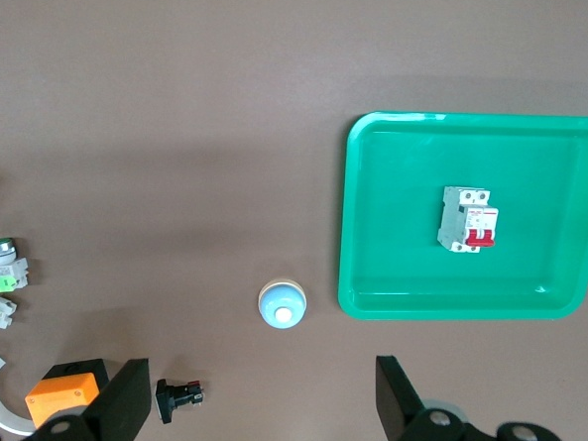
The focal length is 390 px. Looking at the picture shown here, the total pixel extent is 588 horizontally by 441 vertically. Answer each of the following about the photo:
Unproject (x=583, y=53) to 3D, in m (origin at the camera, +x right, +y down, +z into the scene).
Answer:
(0.345, -0.200, 0.461)

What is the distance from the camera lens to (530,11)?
0.446 m

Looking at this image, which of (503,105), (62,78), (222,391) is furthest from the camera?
(222,391)

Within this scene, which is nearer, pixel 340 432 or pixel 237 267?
pixel 237 267

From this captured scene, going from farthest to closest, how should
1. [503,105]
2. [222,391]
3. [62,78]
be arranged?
[222,391] > [503,105] > [62,78]

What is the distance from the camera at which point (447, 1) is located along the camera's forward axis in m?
0.438

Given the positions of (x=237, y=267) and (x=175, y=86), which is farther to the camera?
(x=237, y=267)

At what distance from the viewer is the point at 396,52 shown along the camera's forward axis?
0.448m

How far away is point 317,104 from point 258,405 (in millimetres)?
434

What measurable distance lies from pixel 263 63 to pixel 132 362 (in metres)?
0.383

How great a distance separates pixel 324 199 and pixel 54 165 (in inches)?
13.12

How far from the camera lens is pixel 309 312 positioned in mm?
528

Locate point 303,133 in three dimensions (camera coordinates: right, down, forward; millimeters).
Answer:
(12, -105, 466)

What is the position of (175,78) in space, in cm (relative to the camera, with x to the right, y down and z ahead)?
(-13.8, -16.4, 44.1)

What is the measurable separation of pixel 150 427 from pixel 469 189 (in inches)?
21.91

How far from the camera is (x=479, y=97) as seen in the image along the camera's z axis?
467mm

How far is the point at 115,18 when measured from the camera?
42.2 cm

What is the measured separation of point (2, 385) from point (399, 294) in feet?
1.876

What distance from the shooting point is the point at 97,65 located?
43.3 cm

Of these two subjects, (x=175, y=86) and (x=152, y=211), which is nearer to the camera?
(x=175, y=86)

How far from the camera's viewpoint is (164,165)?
46.6 cm

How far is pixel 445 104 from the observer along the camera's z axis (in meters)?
0.467

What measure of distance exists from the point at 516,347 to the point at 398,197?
29.7 cm
